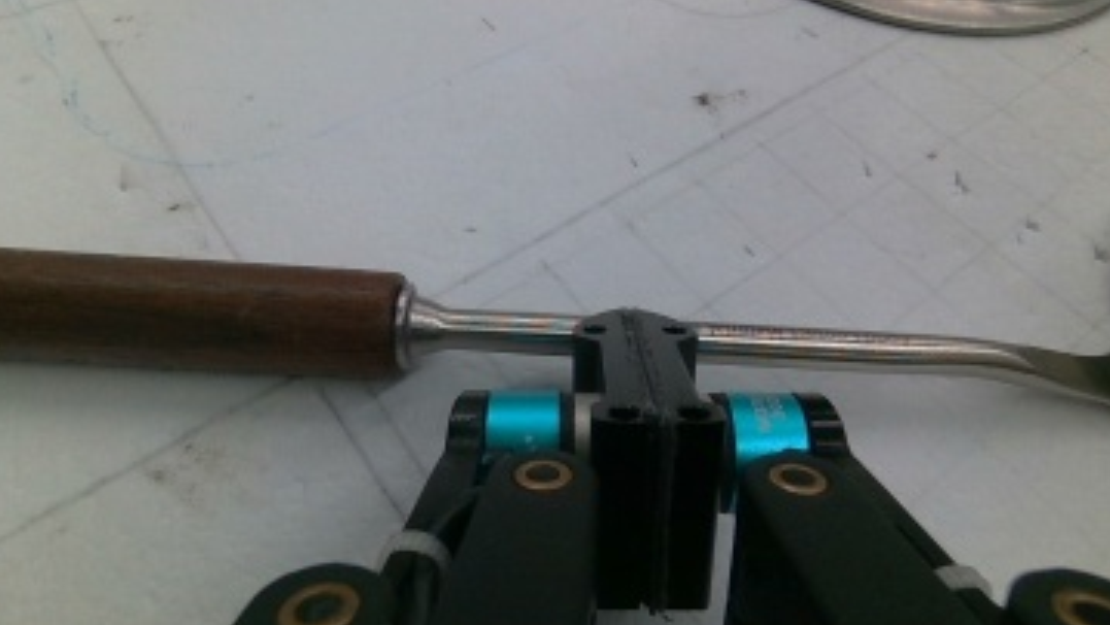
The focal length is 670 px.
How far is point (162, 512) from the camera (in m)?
0.099
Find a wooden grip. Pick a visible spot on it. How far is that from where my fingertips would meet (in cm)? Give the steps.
Where the fingertips would meet: at (620, 381), depth ~ 11.4 cm
Wooden grip: at (13, 304), depth ~ 10.4 cm
Ahead = object depth - fingertip depth = 10.4 - 11.4 = -1.0 cm
Right of the fingertips ~ -9.5 cm
Down from the fingertips ~ -1.3 cm
Total distance = sqrt(ahead**2 + right**2 + down**2) = sqrt((-1.0)**2 + (-9.5)**2 + (-1.3)**2) = 9.6 cm
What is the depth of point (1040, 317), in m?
0.128
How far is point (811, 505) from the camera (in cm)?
6.5
